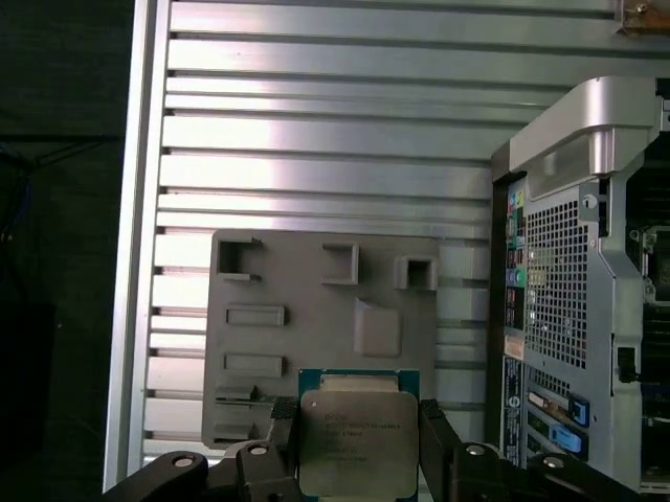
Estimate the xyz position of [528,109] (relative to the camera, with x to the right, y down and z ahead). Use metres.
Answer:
(0.196, -0.147, 0.415)

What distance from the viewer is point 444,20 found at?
1.379 ft

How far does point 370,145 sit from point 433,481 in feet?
1.115

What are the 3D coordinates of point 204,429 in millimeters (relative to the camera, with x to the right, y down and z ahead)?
(-122, 165, 392)

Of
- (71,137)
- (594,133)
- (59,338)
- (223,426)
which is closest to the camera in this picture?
(594,133)

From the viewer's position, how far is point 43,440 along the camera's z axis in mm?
1226

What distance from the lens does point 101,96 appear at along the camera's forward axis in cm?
130.3

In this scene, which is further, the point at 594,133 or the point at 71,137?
the point at 71,137

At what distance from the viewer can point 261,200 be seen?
411mm

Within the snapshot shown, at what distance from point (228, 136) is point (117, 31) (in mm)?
1232

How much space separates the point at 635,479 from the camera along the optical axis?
0.753 feet

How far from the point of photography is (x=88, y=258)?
1263 mm

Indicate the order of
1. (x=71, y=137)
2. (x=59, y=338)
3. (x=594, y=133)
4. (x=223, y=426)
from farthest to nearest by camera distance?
1. (x=59, y=338)
2. (x=71, y=137)
3. (x=223, y=426)
4. (x=594, y=133)

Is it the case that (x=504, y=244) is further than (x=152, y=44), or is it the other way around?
(x=152, y=44)

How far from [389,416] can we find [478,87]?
1.236ft

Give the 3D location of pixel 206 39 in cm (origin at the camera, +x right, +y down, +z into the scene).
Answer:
(-12.9, -22.1, 42.1)

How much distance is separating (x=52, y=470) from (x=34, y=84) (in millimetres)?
1197

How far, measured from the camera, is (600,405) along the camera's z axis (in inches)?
9.50

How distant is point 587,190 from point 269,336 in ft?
0.935

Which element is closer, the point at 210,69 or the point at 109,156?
the point at 210,69

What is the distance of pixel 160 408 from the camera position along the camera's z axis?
401mm

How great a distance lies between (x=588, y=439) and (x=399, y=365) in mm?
170

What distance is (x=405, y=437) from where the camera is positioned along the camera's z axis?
0.148 m
